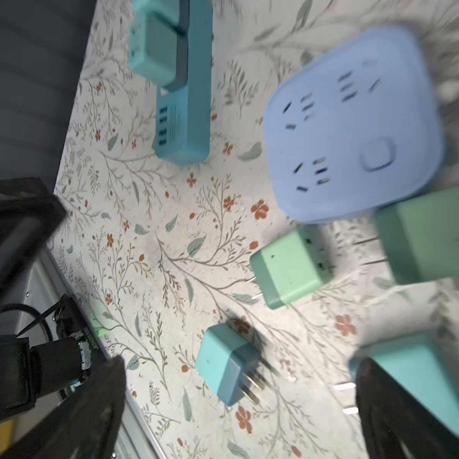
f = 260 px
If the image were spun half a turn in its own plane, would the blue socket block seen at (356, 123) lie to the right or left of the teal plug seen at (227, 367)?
left
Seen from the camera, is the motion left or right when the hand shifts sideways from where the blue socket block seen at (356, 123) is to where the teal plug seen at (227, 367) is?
left
